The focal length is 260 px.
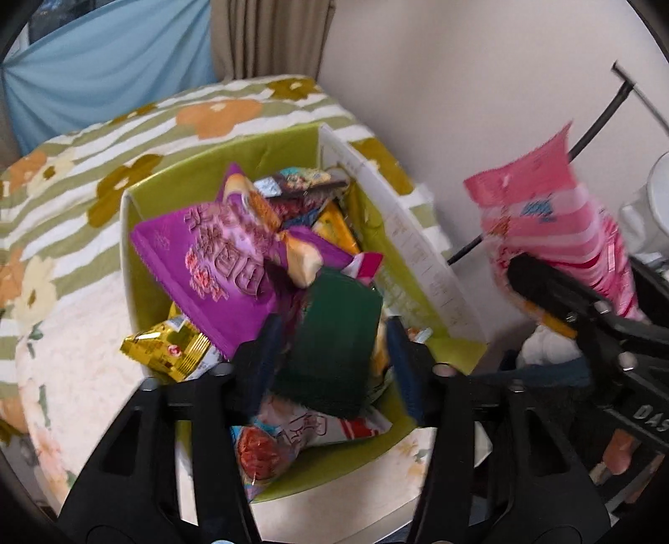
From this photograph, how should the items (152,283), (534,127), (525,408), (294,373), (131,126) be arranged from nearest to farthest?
(525,408)
(294,373)
(152,283)
(534,127)
(131,126)

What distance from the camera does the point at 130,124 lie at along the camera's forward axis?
64.0 cm

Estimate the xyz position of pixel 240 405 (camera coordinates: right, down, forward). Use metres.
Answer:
(-0.028, 0.044, 0.063)

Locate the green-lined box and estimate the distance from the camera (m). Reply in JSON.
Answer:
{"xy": [422, 268], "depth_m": 0.230}

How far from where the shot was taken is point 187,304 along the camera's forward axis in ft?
0.465

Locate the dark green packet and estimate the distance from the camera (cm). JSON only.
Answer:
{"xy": [335, 339], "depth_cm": 11.3}

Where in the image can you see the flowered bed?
(125, 138)

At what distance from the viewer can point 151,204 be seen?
0.229 m

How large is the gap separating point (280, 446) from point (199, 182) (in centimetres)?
27.1

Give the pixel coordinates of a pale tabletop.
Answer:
(335, 502)

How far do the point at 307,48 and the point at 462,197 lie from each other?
1.051 m

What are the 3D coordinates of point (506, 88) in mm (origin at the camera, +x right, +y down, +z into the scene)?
(457, -444, 457)

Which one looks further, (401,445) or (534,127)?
(534,127)

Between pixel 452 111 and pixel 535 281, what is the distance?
0.779 metres

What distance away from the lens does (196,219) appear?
0.137m

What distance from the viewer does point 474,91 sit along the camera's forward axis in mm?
546

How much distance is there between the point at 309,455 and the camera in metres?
0.152

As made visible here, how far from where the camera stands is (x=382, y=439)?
0.477 ft

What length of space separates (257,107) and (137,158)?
0.444m

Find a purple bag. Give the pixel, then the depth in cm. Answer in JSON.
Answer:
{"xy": [217, 259], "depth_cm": 13.5}

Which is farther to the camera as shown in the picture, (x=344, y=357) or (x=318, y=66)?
(x=318, y=66)

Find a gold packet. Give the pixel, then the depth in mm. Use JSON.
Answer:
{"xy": [167, 351], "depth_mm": 144}

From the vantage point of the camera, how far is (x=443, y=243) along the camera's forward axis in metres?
0.687
